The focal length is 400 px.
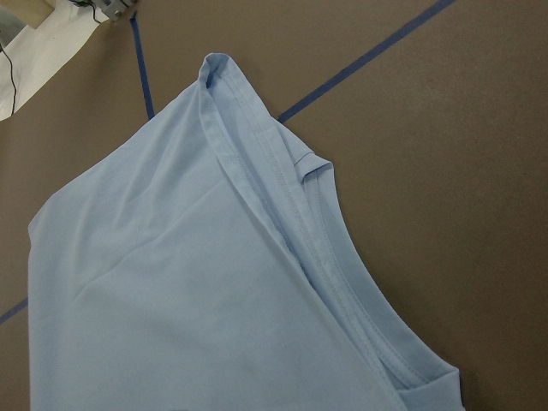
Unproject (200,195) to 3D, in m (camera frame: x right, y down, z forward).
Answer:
(-0.069, -0.008, 0.367)

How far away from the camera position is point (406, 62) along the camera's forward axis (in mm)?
303

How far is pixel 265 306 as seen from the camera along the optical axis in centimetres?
28.7

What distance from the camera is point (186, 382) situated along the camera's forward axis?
0.980 ft

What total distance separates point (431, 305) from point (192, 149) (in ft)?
0.872

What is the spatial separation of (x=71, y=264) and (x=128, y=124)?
17.6 cm

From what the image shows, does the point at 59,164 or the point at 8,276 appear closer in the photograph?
the point at 8,276

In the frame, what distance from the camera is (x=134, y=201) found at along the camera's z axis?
41.7cm

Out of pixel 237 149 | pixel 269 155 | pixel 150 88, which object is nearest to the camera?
pixel 269 155

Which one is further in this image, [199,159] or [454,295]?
[199,159]

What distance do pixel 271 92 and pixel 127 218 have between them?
0.197m

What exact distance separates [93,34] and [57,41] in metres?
0.534

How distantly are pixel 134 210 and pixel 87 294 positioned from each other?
9.6 centimetres

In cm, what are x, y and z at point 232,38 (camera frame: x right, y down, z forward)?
(-4.7, -18.2, 43.7)

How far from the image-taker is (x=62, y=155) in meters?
0.544

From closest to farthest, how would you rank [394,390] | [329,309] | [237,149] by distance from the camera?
1. [394,390]
2. [329,309]
3. [237,149]

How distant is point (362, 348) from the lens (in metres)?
0.240

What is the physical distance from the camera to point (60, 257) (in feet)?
1.461

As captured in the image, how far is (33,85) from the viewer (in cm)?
102.2

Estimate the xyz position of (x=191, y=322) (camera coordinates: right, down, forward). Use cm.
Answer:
(-6.7, 9.5, 31.8)

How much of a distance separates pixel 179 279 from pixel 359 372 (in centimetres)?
17.3

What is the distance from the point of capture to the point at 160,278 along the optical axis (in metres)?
0.354

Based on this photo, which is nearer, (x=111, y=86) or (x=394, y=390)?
(x=394, y=390)
